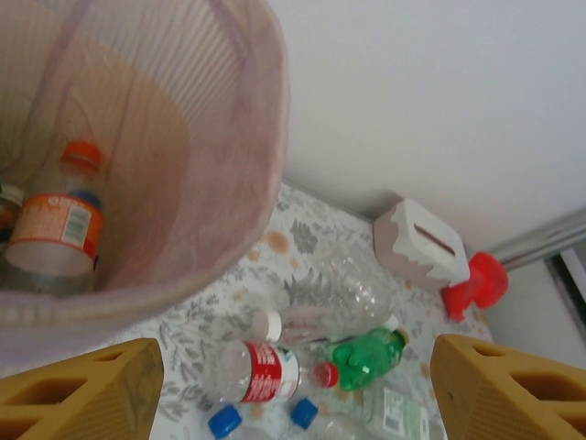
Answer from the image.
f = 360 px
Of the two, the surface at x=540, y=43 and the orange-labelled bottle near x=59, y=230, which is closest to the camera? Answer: The orange-labelled bottle near x=59, y=230
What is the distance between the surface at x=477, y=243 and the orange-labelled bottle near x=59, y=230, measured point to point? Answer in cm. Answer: Approx. 93.8 centimetres
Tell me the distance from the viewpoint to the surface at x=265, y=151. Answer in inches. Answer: Approx. 6.3 inches
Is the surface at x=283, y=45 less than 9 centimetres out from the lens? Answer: No
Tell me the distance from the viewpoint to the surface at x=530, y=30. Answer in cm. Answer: Approx. 48.1 centimetres
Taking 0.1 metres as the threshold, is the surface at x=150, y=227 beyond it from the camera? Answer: Yes
